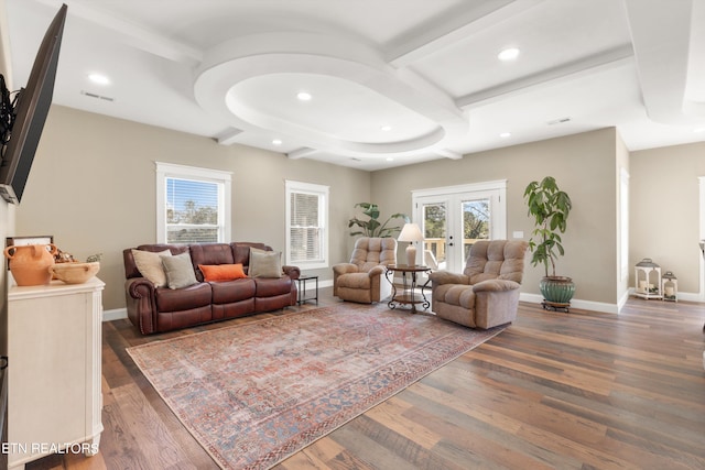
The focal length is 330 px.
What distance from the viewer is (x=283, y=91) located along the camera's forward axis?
3.77 m

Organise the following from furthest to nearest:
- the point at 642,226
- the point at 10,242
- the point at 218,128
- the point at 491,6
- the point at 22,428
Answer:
the point at 642,226, the point at 218,128, the point at 10,242, the point at 491,6, the point at 22,428

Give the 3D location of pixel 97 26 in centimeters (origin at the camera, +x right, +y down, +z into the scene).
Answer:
(-190, -155, 243)

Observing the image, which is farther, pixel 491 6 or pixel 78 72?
pixel 78 72

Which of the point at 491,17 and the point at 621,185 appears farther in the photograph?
the point at 621,185

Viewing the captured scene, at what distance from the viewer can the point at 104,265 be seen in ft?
14.2

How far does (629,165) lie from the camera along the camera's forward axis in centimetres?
605

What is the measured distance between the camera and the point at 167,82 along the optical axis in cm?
342

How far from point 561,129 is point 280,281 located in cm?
478

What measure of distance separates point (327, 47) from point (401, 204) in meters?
5.06

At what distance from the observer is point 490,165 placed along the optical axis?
19.9 feet

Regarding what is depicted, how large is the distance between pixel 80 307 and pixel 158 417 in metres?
0.87

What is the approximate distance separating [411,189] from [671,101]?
4348 mm

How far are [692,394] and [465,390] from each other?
159 centimetres

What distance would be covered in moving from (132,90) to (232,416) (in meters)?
3.56

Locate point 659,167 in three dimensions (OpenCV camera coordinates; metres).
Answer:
(5.42, -1.19, 5.76)

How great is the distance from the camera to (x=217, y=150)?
543 centimetres

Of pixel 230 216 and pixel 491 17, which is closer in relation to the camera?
pixel 491 17

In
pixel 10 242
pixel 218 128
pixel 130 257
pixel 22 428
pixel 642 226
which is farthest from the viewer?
pixel 642 226

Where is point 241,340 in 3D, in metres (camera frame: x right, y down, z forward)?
(-1.18, 1.13, 3.48)

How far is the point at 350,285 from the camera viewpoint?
5340mm

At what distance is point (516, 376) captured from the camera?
8.54 ft

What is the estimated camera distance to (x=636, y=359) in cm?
296
